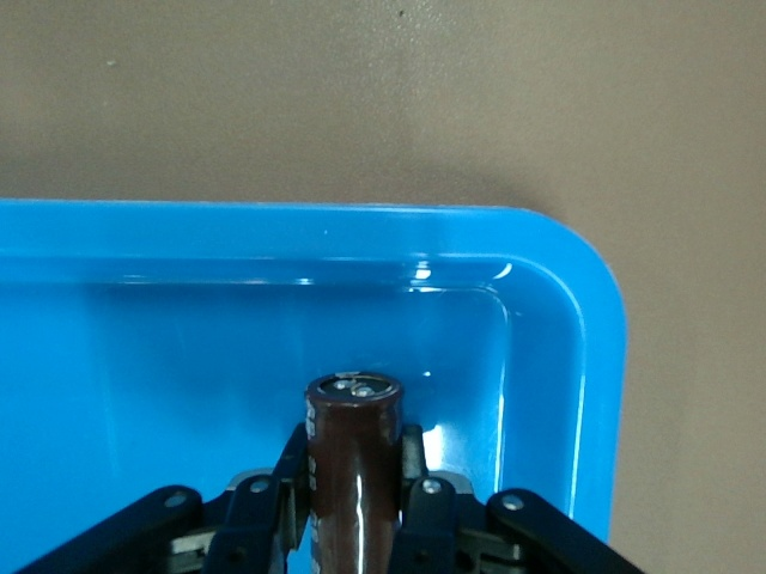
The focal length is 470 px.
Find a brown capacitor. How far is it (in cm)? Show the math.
Location: (353, 459)
Edge pixels: (309, 472), (401, 472)
Size in the image = 401 - 309 = 92 px
Real size ~ 2.6 cm
Distance from the camera = focal length * real size / size in the image = 470 * 2.6 / 92 = 13.3 cm
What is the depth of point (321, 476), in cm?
12.9
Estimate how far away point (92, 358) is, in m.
0.15
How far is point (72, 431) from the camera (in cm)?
15.3
